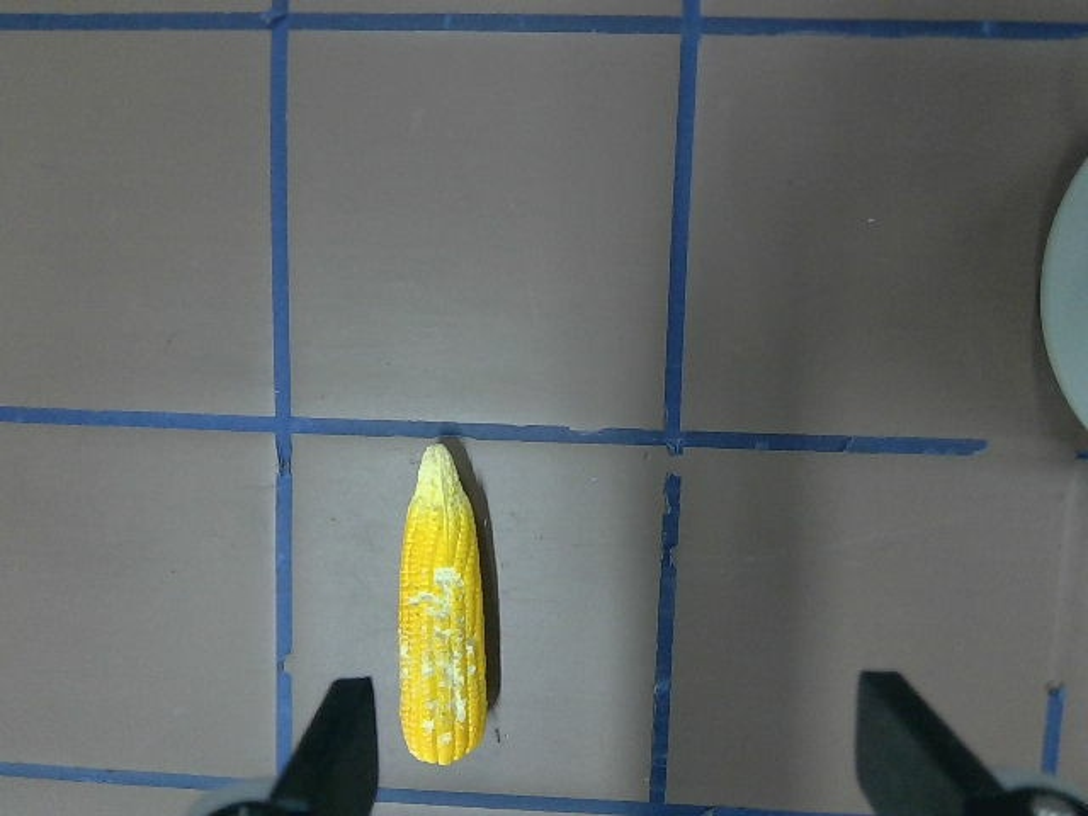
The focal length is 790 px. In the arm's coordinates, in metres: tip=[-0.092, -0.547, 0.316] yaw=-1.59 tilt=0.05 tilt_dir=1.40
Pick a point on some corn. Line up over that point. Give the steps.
Corn: at (439, 628)
Going straight down, the gripper lands at: (596, 453)
Offset right in the image ≈ -0.092 m
Offset up in the image ≈ -0.097 m
Image right, in the arm's axes = (cos(yaw), sin(yaw)) = (cos(-1.59), sin(-1.59)) = (-0.019, -1.000)
Image up, in the arm's axes = (-sin(yaw), cos(yaw)) = (1.000, -0.019)
Move = offset right × image right + offset up × image up = -0.092 × (-0.019, -1.000) + (-0.097) × (1.000, -0.019) = (-0.095, 0.094) m
Goal = tip + move = (-0.092, -0.547) + (-0.095, 0.094) = (-0.187, -0.453) m
Distance to move = √((-0.095)² + 0.094²) = 0.134 m
Lined up to begin with (within 0.02 m)? 0.134 ≥ 0.02, so no
